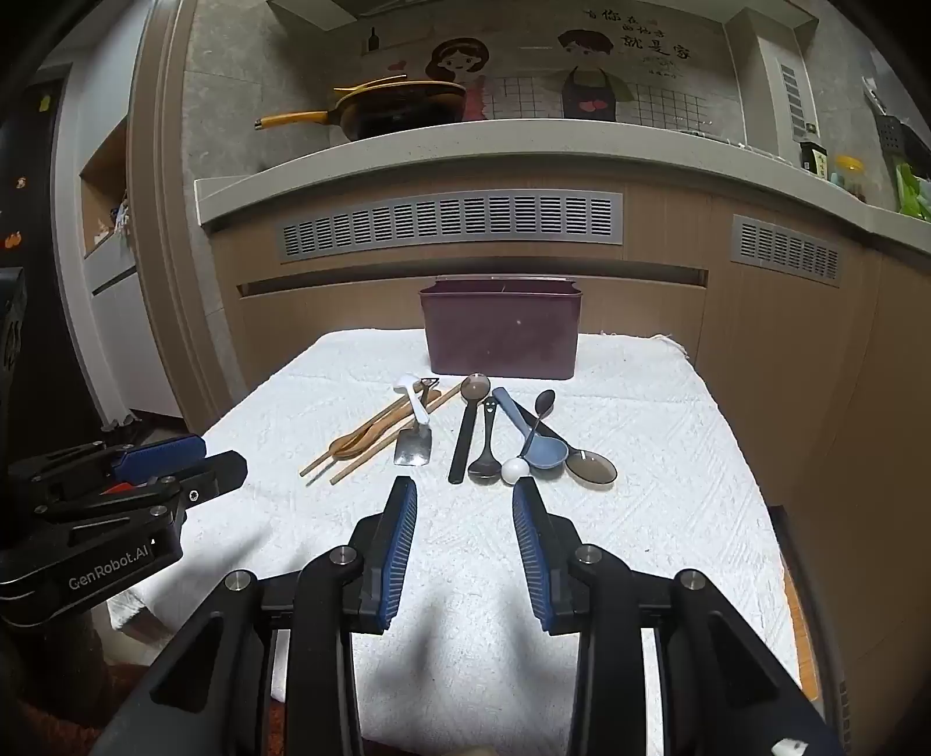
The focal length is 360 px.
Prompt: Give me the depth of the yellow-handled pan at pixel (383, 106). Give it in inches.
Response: about 21 inches

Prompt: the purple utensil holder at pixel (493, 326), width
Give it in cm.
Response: about 18 centimetres

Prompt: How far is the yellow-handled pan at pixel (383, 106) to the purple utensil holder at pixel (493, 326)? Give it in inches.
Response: about 22 inches

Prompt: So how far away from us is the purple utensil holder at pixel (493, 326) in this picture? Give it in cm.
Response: about 40 centimetres

